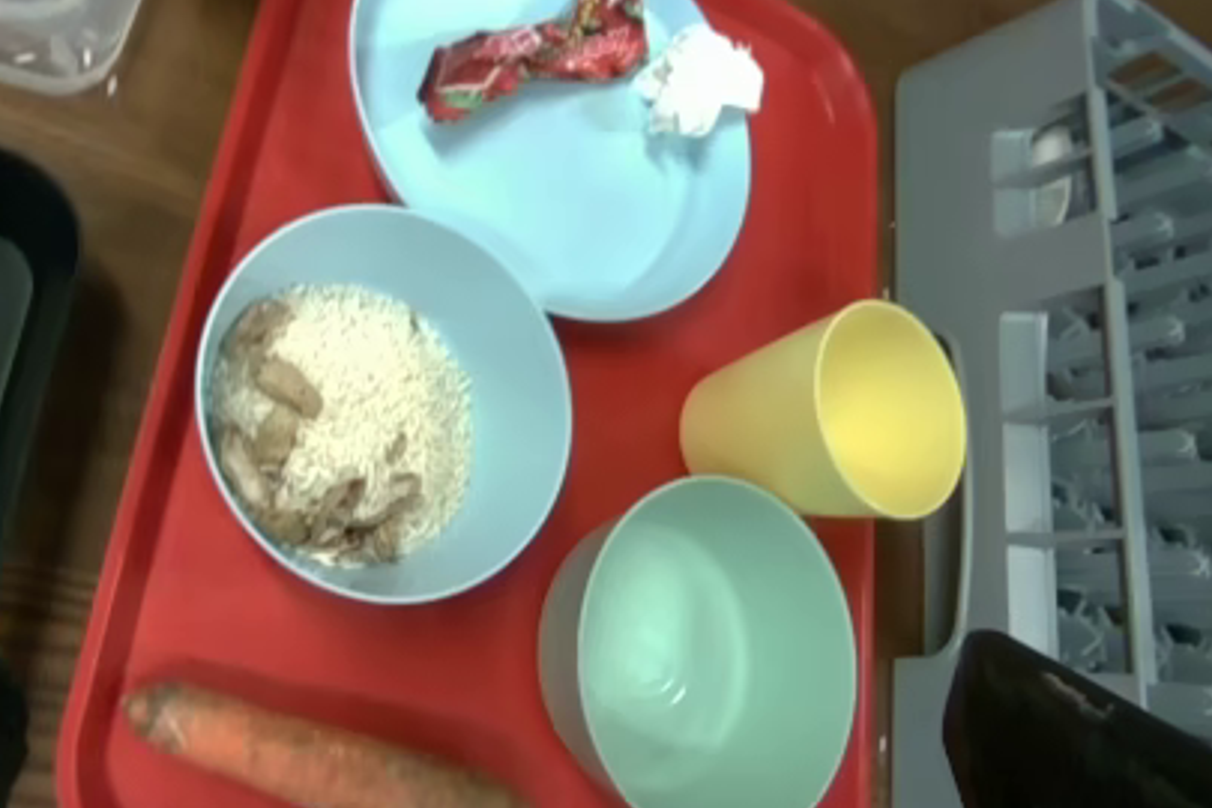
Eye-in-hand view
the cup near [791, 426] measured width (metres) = 0.067
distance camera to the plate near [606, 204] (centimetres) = 40.1
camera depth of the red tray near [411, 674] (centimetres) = 31.6
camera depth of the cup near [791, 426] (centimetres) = 32.6
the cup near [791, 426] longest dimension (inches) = 3.9
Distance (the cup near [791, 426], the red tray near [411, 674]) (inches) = 5.9
